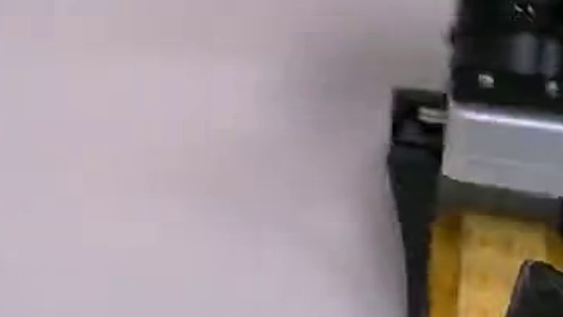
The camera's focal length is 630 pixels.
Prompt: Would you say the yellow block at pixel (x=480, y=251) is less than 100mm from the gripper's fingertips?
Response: No

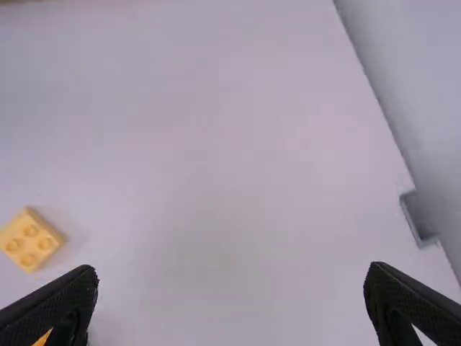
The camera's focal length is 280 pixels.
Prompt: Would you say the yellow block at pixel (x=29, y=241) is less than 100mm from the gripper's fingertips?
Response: No

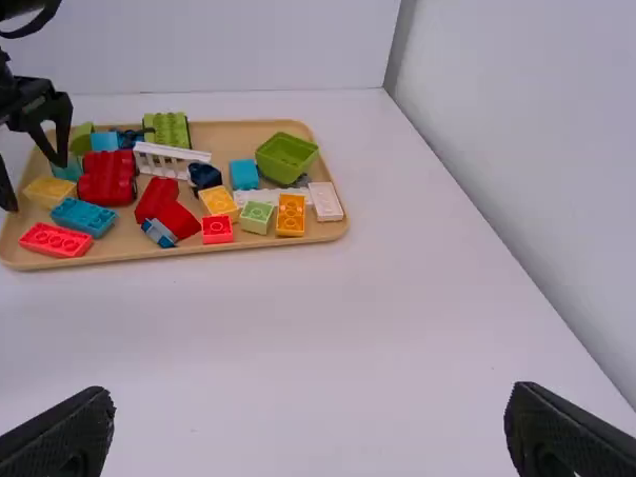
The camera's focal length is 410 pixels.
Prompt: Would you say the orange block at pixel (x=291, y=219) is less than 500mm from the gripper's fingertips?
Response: Yes

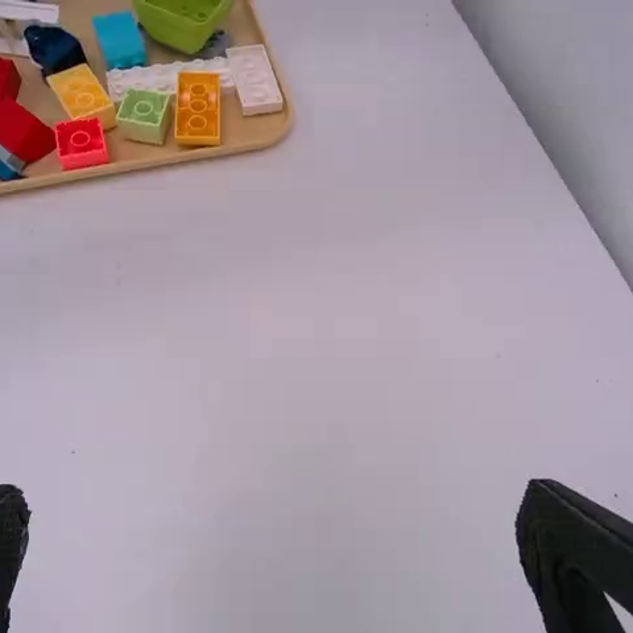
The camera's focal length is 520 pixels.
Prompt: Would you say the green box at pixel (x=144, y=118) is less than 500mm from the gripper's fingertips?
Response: Yes

